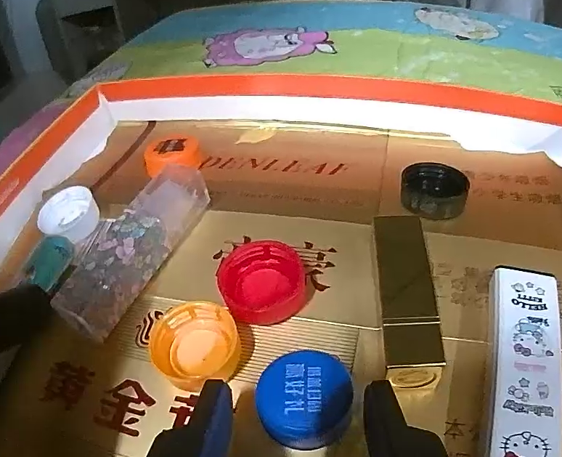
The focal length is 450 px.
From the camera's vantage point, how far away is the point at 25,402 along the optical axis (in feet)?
0.466

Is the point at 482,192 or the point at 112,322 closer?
the point at 112,322

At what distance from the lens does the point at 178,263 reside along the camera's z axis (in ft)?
0.590

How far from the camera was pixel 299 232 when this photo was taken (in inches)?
7.30

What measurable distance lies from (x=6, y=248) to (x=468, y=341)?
22.0cm

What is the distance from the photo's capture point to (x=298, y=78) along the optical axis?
24.0 cm

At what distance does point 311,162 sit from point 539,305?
13.2 centimetres

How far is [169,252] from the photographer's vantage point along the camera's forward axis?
7.26 inches

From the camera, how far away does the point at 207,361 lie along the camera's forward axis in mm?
141

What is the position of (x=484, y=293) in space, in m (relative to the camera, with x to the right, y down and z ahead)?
(0.075, 0.023, 0.153)

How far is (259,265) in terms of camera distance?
16.5cm

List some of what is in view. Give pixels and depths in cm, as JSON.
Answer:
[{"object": "blue cap", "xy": [304, 407], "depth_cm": 12.0}, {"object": "white cartoon box", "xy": [524, 367], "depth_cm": 11.9}, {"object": "gold box", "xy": [408, 302], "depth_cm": 13.4}]

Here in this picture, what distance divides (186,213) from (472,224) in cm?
12.1

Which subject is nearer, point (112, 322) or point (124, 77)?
point (112, 322)

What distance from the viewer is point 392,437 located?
0.086 meters

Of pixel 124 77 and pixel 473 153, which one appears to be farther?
pixel 124 77

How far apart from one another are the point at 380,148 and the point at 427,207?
0.202 feet

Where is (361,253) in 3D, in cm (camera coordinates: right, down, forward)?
(3.1, 1.0, 17.2)
